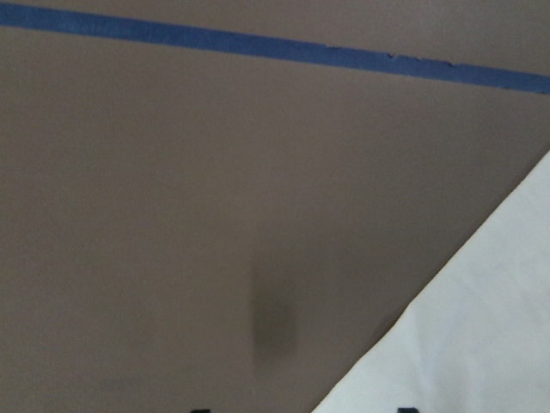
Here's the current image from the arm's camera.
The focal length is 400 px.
camera depth of point (459, 169) ... 19.9 cm
line length point (463, 132) to point (88, 329) ... 19.6 cm
point (311, 281) z distance from camera ... 18.5 cm
foreground pick, point (486, 18) vs point (6, 274) ... Point (6, 274)
further back: point (506, 206) or point (88, 329) ... Point (506, 206)
point (463, 132) observed depth ... 19.9 cm
direct distance point (506, 206)–point (6, 274) ... 23.0 cm
